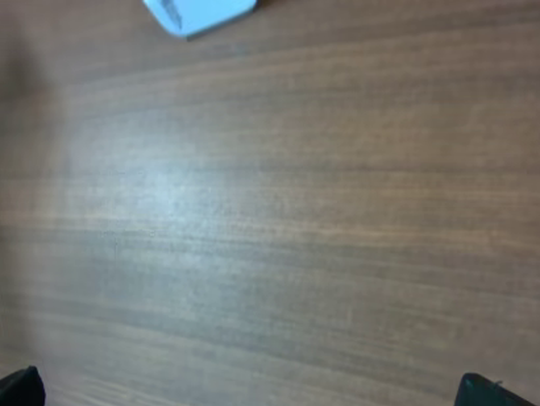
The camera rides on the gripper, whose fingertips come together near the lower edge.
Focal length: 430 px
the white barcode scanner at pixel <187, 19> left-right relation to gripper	left
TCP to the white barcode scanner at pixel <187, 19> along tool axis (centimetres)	33.6
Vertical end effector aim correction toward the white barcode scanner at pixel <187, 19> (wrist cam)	up
